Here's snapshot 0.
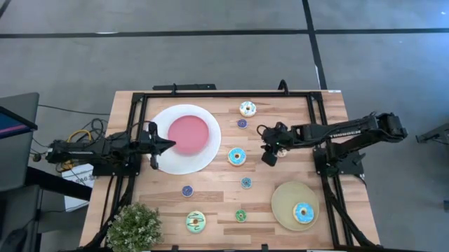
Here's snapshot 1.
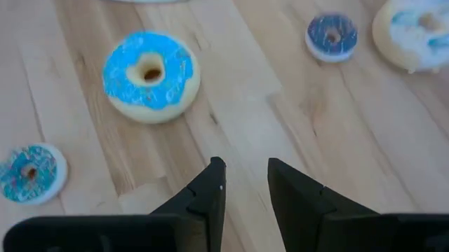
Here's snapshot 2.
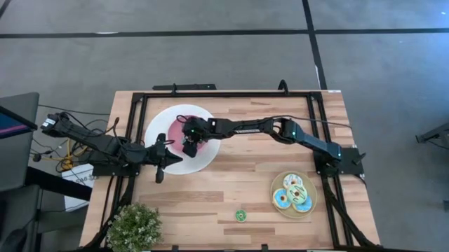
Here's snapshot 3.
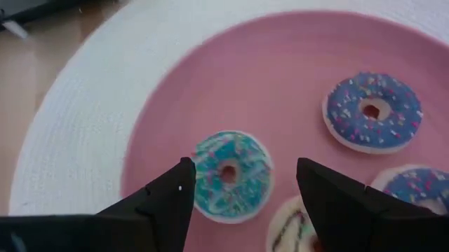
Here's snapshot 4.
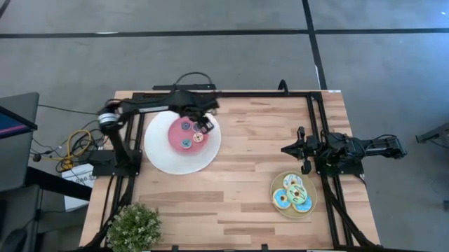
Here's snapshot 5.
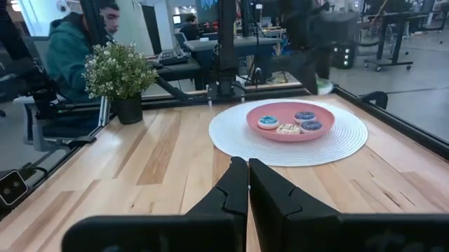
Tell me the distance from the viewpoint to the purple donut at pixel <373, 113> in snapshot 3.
0.12 m

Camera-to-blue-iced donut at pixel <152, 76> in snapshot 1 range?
0.21 m

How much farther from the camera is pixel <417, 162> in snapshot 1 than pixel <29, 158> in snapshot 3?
0.05 m

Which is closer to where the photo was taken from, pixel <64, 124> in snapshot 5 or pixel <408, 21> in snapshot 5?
Pixel <64, 124> in snapshot 5

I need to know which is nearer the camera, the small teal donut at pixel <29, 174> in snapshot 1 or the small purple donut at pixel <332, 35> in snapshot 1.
The small teal donut

